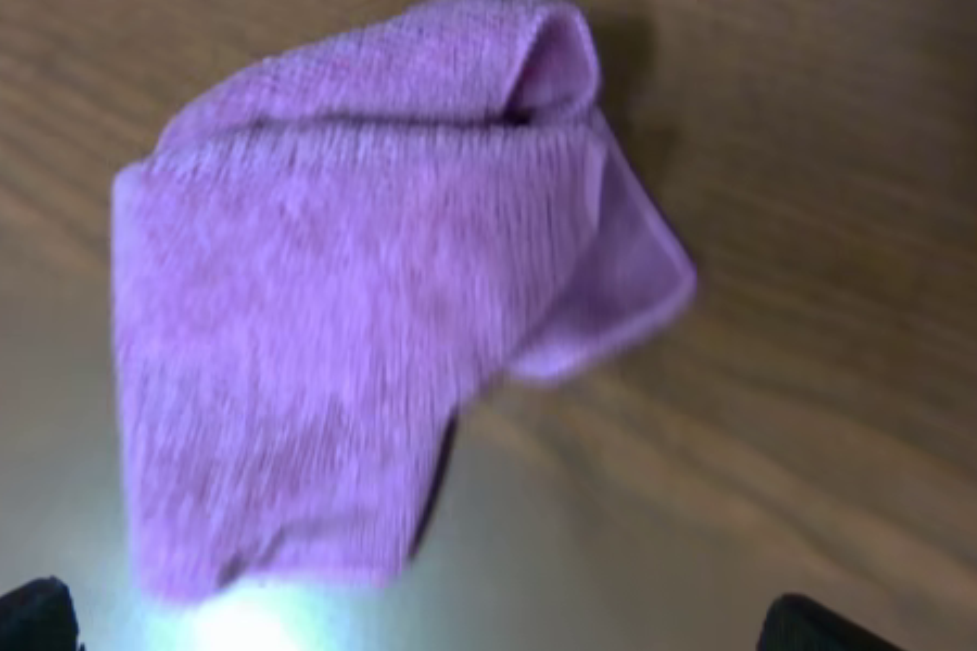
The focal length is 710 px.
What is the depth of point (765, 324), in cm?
23.5
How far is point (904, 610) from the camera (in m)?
0.225
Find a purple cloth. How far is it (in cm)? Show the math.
Position in the image: (320, 356)
Opposite edges: (120, 407), (637, 186)
Span in the image = √((637 − 120)² + (407 − 186)²) = 562 px
Physical span ≈ 19.1 cm
Distance from the camera = focal length × physical span ÷ span in the image = 710 × 19.1 ÷ 562 = 24.1 cm
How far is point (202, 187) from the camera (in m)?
0.210
